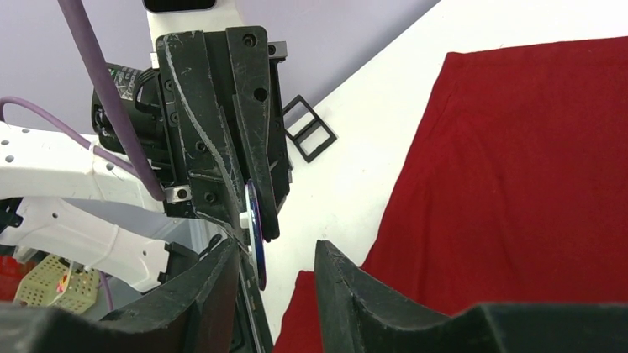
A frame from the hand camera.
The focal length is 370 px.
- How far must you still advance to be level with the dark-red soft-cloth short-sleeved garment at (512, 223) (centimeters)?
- Around 15.9 cm
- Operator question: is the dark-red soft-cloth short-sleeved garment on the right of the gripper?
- Yes
